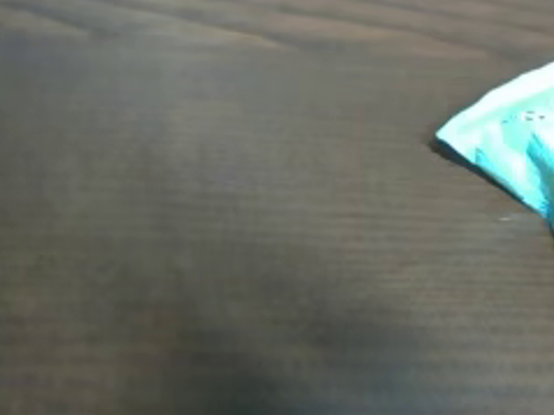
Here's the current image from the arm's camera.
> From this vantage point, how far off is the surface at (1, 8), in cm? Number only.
30.0
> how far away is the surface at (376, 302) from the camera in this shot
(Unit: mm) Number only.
233
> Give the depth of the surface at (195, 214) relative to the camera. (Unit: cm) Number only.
25.0
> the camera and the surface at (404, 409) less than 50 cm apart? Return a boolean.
true
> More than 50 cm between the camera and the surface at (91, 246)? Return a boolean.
false
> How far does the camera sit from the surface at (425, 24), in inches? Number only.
12.4
